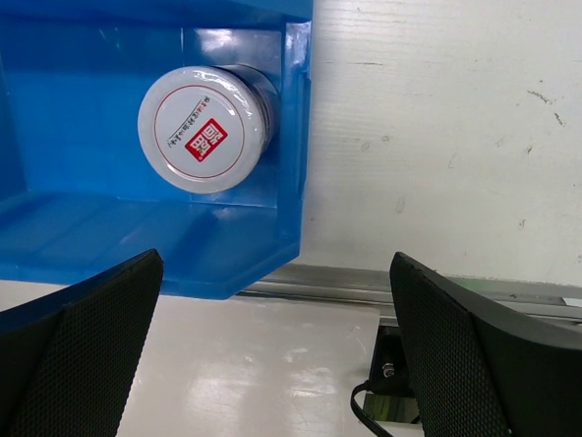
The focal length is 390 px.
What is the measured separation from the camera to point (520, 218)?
28.6 centimetres

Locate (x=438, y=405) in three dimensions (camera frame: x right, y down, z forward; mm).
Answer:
(39, 49, 101)

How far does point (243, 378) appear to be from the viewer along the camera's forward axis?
35.9 cm

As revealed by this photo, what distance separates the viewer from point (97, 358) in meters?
0.102

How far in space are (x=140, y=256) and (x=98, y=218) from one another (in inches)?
6.10

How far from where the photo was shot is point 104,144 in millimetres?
290

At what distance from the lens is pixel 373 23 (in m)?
0.246

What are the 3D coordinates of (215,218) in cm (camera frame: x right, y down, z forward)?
(-5.3, 0.0, 27.4)

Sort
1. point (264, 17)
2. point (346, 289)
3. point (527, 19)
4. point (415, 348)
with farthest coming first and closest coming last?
1. point (346, 289)
2. point (527, 19)
3. point (264, 17)
4. point (415, 348)

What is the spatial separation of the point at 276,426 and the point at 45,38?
15.07 inches

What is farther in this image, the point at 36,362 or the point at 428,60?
the point at 428,60

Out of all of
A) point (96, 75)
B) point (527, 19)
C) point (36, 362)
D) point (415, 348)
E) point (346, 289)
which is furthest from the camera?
point (346, 289)

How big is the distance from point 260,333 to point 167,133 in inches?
8.32

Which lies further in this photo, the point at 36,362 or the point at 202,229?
the point at 202,229

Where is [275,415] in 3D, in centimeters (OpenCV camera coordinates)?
(-1.5, 19.2, 37.3)

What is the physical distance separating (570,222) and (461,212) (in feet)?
0.265

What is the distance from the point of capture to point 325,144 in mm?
278

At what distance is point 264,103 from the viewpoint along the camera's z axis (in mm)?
209

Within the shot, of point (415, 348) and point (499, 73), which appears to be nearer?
point (415, 348)

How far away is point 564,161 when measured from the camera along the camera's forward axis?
0.267 metres

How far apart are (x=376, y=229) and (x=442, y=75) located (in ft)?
0.389

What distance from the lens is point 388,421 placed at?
0.369 meters

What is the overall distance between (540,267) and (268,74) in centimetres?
25.3
